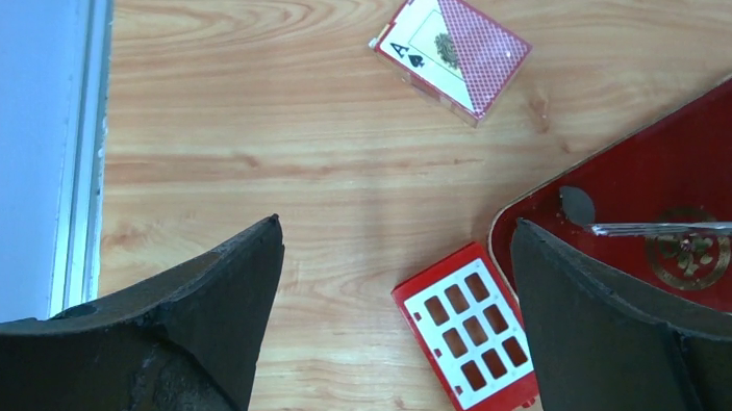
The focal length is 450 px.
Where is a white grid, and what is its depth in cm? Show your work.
Position in the image: (471, 396)
Edges: (442, 279), (503, 388)
Size in pixels = √((503 − 442)² + (388 − 279)²) = 125 px
Physical size ≈ 7.3 cm
Distance from the camera = focal length × physical size ÷ size in pixels = 450 × 7.3 ÷ 125 = 26.3 cm
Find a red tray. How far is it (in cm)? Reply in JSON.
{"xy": [728, 162], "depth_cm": 30.3}
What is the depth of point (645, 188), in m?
0.304
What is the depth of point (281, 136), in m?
0.329
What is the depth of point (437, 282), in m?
0.277
